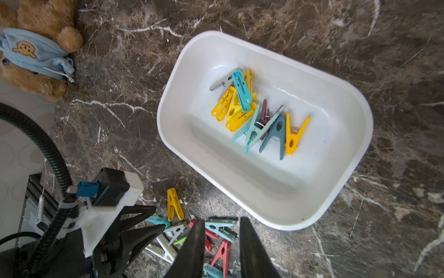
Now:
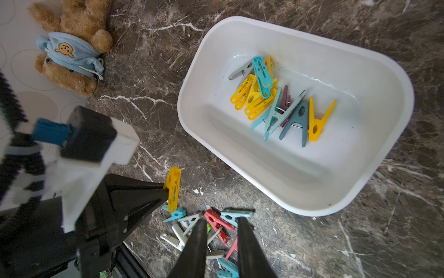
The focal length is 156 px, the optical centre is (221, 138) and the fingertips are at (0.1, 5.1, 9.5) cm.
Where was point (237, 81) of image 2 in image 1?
[218, 93]
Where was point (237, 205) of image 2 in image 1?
[220, 214]
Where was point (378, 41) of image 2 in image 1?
[347, 61]
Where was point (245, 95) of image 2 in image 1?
[226, 107]
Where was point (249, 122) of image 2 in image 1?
[231, 134]
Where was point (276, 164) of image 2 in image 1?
[256, 175]
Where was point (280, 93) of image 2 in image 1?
[260, 107]
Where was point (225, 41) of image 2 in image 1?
[204, 53]
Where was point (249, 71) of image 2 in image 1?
[230, 83]
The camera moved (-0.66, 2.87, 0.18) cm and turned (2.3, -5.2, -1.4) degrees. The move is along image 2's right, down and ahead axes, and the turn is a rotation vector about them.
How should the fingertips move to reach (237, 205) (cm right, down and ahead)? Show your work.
Match in image 1: (220, 214)
Lens distortion: small
Corrected for the turn = (220, 214) rotated by (-2.3, 5.2, 1.4) degrees = (232, 222)
Parallax in y = 222 - 205 = 17 px
Pixels from centre = 222 - 138 = 84 px
Depth = (focal length · move down - pixels from centre · move ahead) / parallax = (156 · 2.87 - 84 · 0.18) / 17 = (447.72 - 15.12) / 17 = 432.6 / 17 = 25.4 cm
Right of the camera ≈ 2.6 cm
Down from the camera ≈ 10.2 cm
Offset = (right, down, depth) - fingertips = (2.6, 10.2, 25.4) - (0.1, 5.1, 9.5) = (2.5, 5.1, 15.9) cm
Between the fingers? no
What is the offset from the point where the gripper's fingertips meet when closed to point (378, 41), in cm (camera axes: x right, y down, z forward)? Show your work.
Match in image 1: (347, 61)
Lens distortion: small
Corrected for the turn = (347, 61) rotated by (-2.3, 5.2, 1.4) degrees = (371, 66)
Parallax in y = 66 - 41 = 25 px
Pixels from centre = 66 - 138 = -72 px
Depth = (focal length · move down - pixels from centre · move ahead) / parallax = (156 · 2.87 - (-72) · 0.18) / 25 = (447.72 - (-12.96)) / 25 = 460.68 / 25 = 18.4 cm
Right of the camera ≈ 18.7 cm
Down from the camera ≈ -10.7 cm
Offset = (right, down, depth) - fingertips = (18.7, -10.7, 18.4) - (0.1, 5.1, 9.5) = (18.6, -15.8, 8.9) cm
Between the fingers? no
